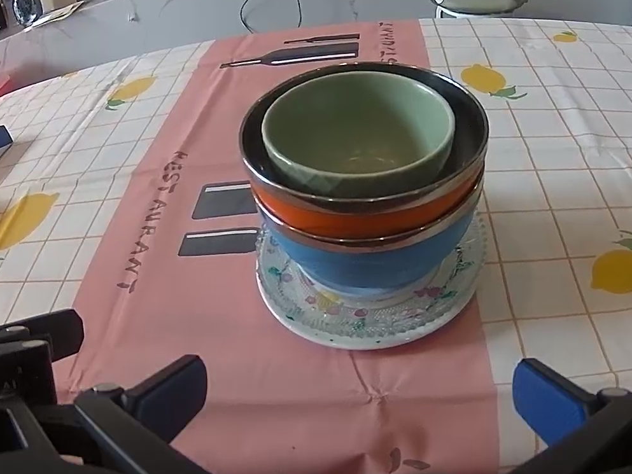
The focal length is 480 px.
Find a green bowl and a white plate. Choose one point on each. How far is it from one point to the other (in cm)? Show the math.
Green bowl: at (345, 133), depth ≈ 26.4 cm
White plate: at (331, 319), depth ≈ 26.9 cm
Difference across the image ≈ 10.6 cm
Depth difference = 26.9 - 26.4 = 0.5 cm
Total distance = sqrt(difference across the image^2 + depth difference^2) = sqrt(10.6^2 + 0.5^2) = 10.6 cm
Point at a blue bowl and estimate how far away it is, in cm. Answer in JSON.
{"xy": [360, 270], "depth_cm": 22.7}
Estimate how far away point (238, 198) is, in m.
0.369
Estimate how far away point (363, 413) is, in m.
0.238
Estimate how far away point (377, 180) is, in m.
0.202
